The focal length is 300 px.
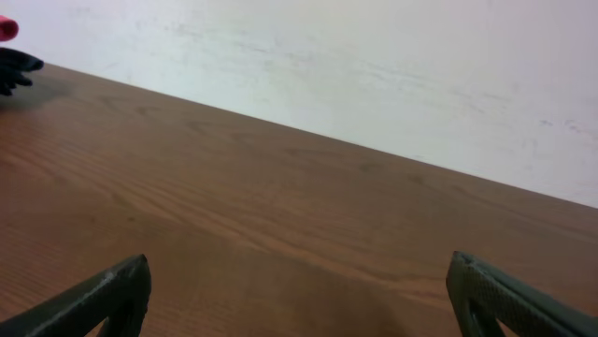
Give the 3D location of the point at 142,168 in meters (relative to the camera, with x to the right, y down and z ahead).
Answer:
(-0.213, 0.003, 0.418)

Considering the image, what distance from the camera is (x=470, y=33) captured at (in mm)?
474

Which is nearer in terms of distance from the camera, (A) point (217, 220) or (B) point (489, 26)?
(A) point (217, 220)

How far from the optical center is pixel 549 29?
44.7cm

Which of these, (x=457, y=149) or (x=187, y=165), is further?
(x=457, y=149)

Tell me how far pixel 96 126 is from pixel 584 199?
0.854 meters

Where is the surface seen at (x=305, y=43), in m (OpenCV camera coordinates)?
(0.016, -0.223, 0.546)

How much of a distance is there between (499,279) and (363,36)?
51.3 centimetres

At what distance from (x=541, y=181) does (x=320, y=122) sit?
0.417 metres

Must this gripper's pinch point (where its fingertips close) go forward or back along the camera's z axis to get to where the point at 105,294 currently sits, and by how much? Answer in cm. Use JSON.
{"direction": "back", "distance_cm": 2.1}

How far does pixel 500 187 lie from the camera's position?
55.4 cm

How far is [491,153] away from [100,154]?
64.3 cm

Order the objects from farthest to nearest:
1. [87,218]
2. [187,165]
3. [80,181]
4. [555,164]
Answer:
[555,164]
[187,165]
[80,181]
[87,218]

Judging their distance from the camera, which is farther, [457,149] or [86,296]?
[457,149]

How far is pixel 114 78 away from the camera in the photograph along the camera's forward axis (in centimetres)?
68.8

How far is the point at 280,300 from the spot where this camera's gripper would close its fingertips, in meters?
0.206

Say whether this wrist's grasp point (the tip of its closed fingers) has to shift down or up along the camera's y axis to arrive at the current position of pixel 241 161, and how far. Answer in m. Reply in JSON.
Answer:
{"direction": "up", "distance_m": 0.044}

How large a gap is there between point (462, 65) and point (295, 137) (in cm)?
31.0

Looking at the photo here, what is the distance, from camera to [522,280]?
1.171 feet

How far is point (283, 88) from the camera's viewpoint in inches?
23.35

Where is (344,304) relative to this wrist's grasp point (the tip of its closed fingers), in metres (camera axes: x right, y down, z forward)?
(0.046, 0.096, 0.192)

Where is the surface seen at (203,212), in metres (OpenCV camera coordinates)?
(-0.111, 0.055, 0.363)

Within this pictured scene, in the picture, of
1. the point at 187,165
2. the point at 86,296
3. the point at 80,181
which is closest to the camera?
the point at 86,296

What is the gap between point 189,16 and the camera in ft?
1.909

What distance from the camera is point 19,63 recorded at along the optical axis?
0.493 meters

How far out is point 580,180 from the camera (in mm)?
525

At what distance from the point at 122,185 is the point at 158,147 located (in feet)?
0.357
